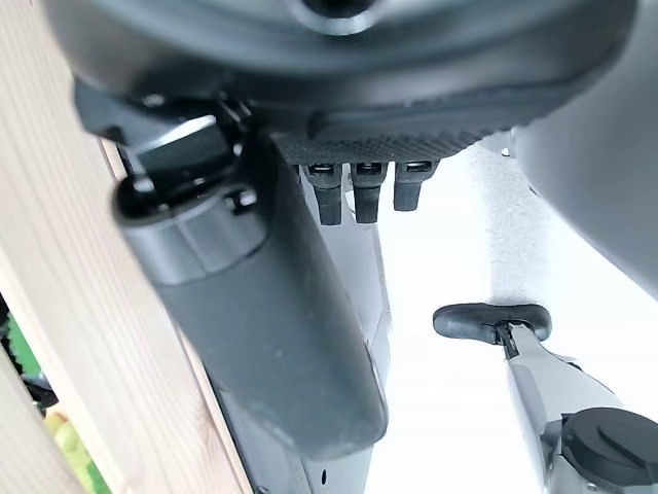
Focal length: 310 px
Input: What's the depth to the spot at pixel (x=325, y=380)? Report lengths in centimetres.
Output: 8.2 centimetres
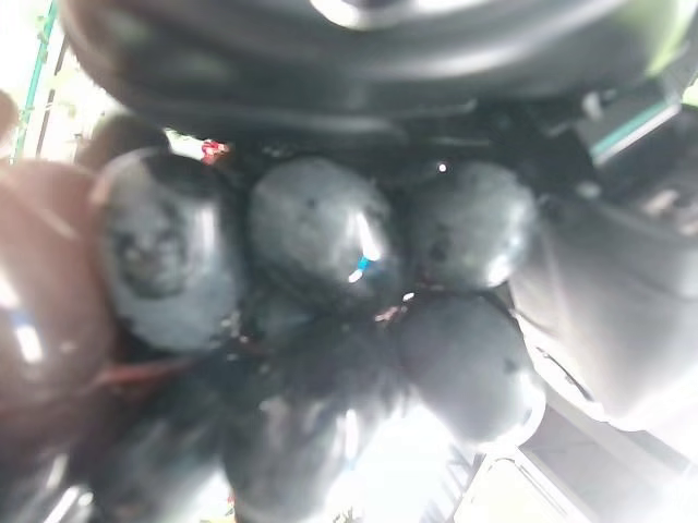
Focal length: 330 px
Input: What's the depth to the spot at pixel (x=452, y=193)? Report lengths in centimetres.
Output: 6.9 centimetres
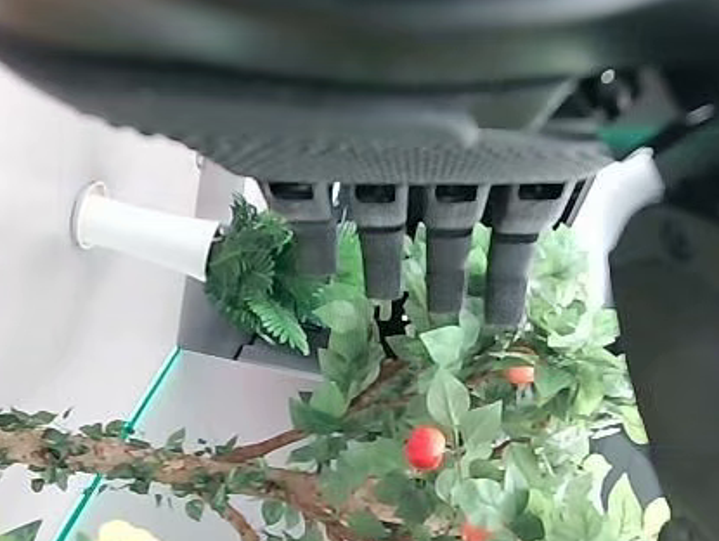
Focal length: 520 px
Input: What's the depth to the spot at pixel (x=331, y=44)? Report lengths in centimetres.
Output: 5.8 centimetres
